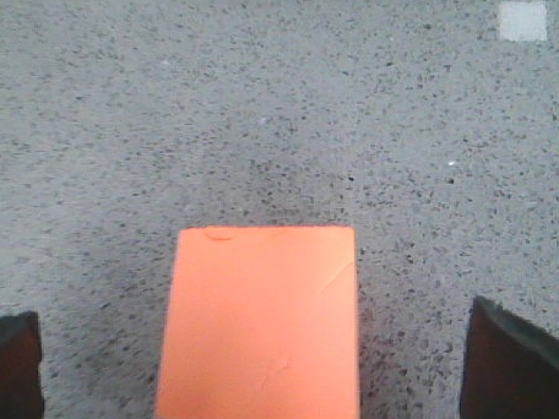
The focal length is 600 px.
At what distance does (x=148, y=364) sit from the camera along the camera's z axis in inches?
9.58

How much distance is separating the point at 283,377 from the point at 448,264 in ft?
0.340

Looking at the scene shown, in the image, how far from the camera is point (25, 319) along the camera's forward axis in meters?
0.092

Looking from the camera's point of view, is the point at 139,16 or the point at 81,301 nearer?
the point at 81,301

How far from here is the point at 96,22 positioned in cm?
32.8

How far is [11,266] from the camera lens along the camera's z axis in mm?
271

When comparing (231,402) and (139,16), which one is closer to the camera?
(231,402)

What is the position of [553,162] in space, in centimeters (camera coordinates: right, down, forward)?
(11.4, -2.0, 25.8)

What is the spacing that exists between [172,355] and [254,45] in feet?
0.599

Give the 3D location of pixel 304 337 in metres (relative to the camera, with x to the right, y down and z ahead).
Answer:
(0.007, 0.037, 0.176)

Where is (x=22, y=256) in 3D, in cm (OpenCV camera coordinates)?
(-11.8, 2.2, 27.2)

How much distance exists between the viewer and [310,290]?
7.14 inches

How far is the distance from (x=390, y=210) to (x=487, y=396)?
0.548ft

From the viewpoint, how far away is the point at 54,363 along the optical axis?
24.8 cm

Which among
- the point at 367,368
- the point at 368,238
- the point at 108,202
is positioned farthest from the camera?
the point at 108,202

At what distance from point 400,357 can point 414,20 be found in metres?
0.164

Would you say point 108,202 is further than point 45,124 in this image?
No

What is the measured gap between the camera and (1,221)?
0.925ft

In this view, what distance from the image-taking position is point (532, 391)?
84 millimetres

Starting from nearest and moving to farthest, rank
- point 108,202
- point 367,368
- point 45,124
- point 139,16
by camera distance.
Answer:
point 367,368, point 108,202, point 45,124, point 139,16

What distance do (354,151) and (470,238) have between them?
62 millimetres

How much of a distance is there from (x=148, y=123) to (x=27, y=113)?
0.068 meters

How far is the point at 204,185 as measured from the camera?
27.6 centimetres
